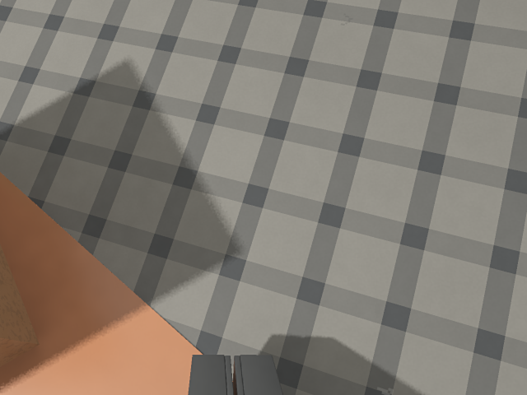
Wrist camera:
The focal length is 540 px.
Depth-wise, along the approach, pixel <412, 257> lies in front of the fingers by 1.2 inches.
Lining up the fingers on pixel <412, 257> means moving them 2.2 inches to the right and 0.8 inches up.
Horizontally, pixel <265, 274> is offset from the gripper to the right.
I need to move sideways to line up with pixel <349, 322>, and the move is 1.4 inches to the right.
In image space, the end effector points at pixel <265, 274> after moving up.
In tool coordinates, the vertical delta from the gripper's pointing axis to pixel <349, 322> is 0.2 inches up.
